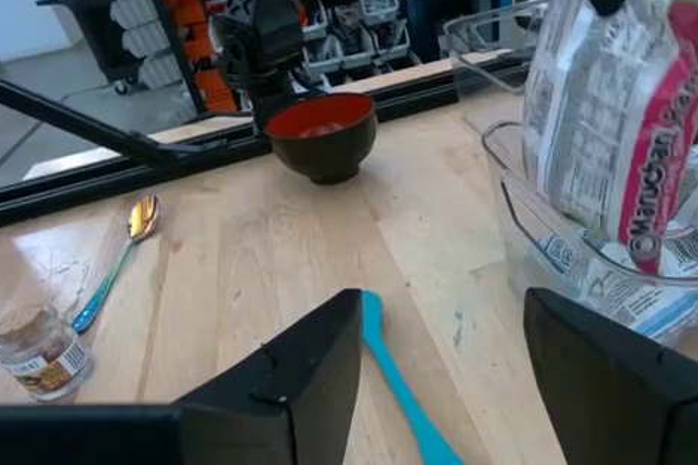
[request] If someone wants the gripper to back off from the silver metal spoon seen at [144, 216], which way, right or left, should they move it in the camera's view?
1) right 2) left
[reply] 1)
[request] If the silver metal spoon seen at [144, 216] were pushed a little toward the right edge of the frame, would it get farther from the centre?
1) yes 2) no
[reply] 2)
[request] If paint floods the photo upward from the bottom, does the teal spoon seen at [438, 450] stay clear of it longer than the silver metal spoon seen at [144, 216]?
1) yes 2) no
[reply] 2)
[request] To bring the camera into contact with one of the teal spoon seen at [438, 450] or the silver metal spoon seen at [144, 216], which needs less travel?
1) the silver metal spoon 2) the teal spoon
[reply] 2)
